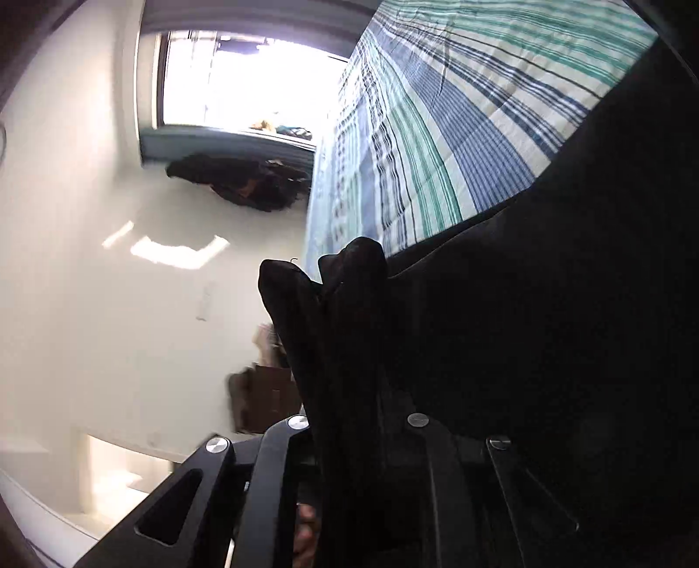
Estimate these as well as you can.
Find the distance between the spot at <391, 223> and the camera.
0.30 meters
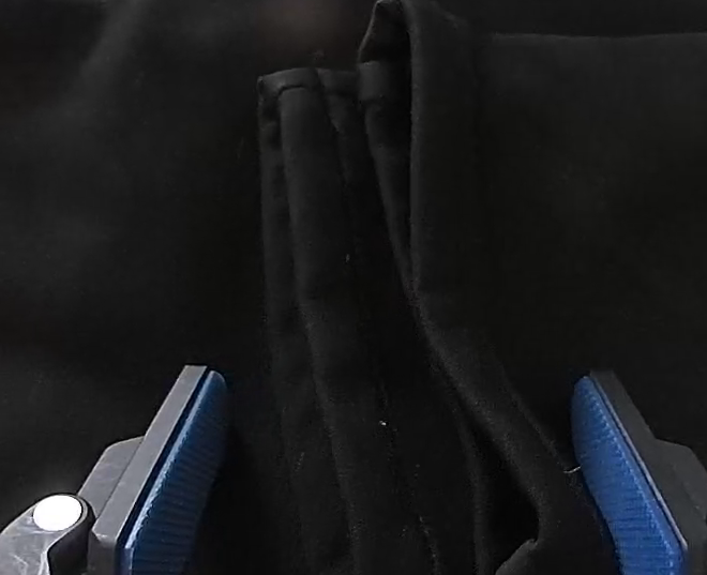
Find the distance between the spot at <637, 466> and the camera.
0.09 meters
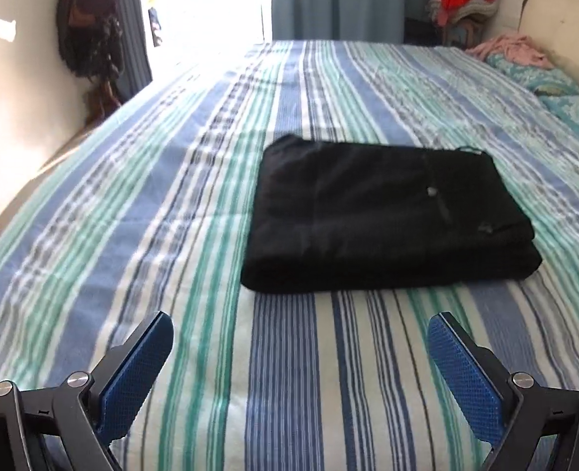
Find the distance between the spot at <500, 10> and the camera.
1.43 meters
